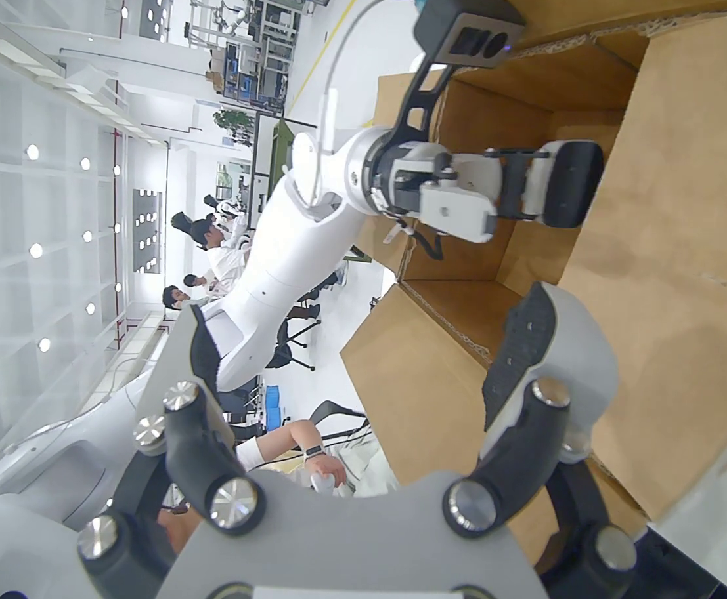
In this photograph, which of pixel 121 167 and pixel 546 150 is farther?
pixel 121 167

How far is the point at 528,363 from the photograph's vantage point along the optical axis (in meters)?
0.081

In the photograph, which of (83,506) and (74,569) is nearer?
(74,569)

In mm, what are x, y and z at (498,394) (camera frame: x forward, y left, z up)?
(90, -38, -28)

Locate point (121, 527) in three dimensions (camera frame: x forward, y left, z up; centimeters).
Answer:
(6.3, 5.1, -4.8)

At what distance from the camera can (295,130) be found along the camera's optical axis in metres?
1.729

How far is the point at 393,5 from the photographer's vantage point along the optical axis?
2.165 meters

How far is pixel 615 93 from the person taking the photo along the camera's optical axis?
234mm

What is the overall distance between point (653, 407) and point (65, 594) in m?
0.423

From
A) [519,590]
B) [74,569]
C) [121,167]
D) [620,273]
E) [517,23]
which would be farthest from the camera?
[121,167]

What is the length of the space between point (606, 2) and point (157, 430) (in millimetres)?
275

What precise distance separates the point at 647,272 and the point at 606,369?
10.0 cm

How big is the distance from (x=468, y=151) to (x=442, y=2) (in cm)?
17.1

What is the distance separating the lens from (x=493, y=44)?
0.619ft

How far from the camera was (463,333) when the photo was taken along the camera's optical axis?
0.283 m

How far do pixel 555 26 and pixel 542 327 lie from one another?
0.725 feet

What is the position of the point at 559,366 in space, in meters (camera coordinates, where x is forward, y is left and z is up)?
(0.074, -0.047, -0.016)

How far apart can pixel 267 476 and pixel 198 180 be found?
282.97 inches

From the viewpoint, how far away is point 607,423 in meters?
0.158

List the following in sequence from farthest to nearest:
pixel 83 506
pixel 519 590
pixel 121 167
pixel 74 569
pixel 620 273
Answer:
pixel 121 167
pixel 83 506
pixel 74 569
pixel 620 273
pixel 519 590

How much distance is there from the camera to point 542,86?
0.869ft

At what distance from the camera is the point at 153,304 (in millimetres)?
6300
